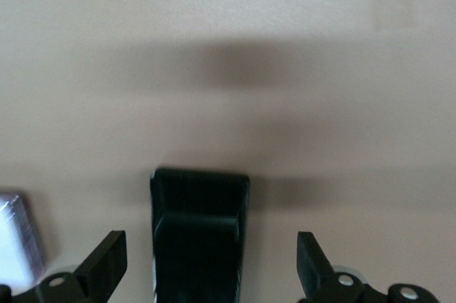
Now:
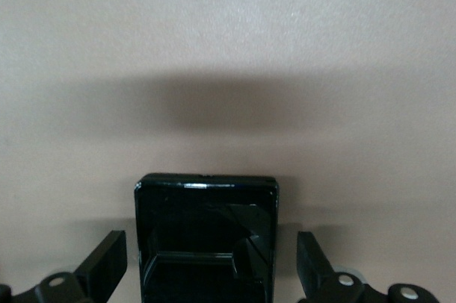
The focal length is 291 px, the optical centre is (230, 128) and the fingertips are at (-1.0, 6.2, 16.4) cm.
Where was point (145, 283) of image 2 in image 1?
[155, 235]
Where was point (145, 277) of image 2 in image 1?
[155, 230]
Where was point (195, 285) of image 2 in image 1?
[188, 240]
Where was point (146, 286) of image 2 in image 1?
[156, 239]
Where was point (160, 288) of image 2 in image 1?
[165, 242]
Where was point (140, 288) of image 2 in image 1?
[152, 238]
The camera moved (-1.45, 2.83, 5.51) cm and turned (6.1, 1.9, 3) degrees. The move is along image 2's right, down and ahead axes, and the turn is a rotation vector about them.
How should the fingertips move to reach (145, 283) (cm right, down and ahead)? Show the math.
Match in image 1: (155, 235)
Lens distortion: small
Without the rotation = (155, 235) rotated by (-6.1, -1.9, -3) degrees = (148, 277)
Parallax in y = 277 - 283 = -6 px, too small to triangulate
Depth by eye ≈ 14.6 cm
Right of the camera = (x - centre x) · depth / focal length = (145 - 230) · 14.6 / 291 = -4.3 cm
Down from the camera = (y - centre y) · depth / focal length = (283 - 128) · 14.6 / 291 = 7.8 cm
Offset = (right, down, depth) - fingertips = (-4.3, 7.8, 14.6) - (-1.0, 6.2, 16.4) = (-3.3, 1.6, -1.8) cm
Between the fingers? maybe
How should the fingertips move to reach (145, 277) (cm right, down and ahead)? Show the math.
Match in image 1: (155, 230)
Lens distortion: small
Without the rotation = (155, 230) rotated by (-6.1, -1.9, -3) degrees = (148, 272)
Parallax in y = 272 - 277 = -5 px, too small to triangulate
Depth by eye ≈ 14.5 cm
Right of the camera = (x - centre x) · depth / focal length = (145 - 230) · 14.5 / 291 = -4.2 cm
Down from the camera = (y - centre y) · depth / focal length = (277 - 128) · 14.5 / 291 = 7.4 cm
Offset = (right, down, depth) - fingertips = (-4.2, 7.4, 14.5) - (-1.0, 6.2, 16.4) = (-3.2, 1.2, -1.9) cm
Between the fingers? maybe
